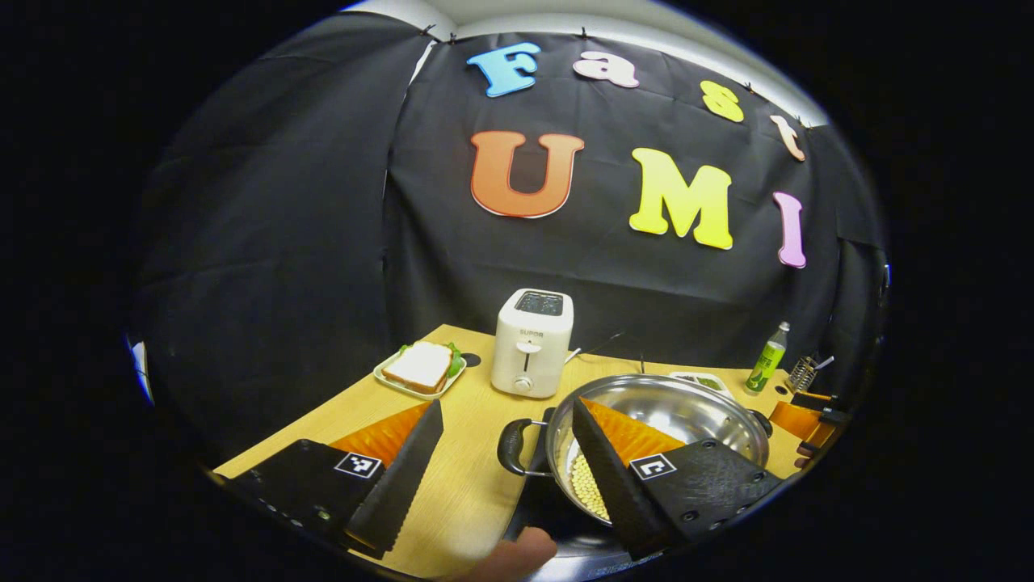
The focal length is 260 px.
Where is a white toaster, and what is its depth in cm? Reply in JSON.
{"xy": [536, 314], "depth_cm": 41.0}
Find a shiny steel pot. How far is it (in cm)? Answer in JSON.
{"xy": [669, 402], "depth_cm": 25.7}
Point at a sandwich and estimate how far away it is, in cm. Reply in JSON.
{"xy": [429, 362], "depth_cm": 40.7}
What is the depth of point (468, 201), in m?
0.644
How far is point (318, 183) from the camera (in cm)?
44.0
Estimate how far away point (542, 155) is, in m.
0.597
